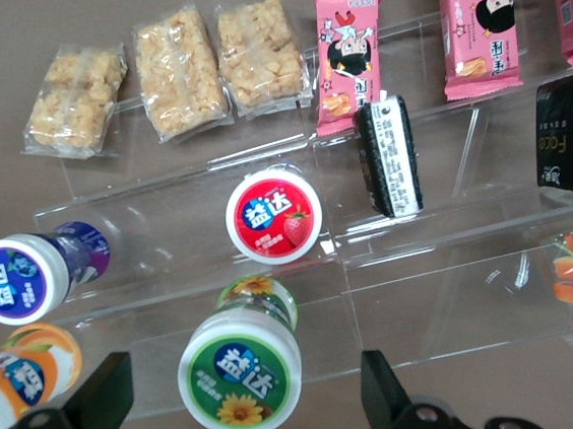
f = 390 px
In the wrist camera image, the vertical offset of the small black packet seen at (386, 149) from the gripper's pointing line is 3.4in up.
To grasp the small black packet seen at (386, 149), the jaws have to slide right.
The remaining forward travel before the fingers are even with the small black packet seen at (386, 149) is 3.8in.
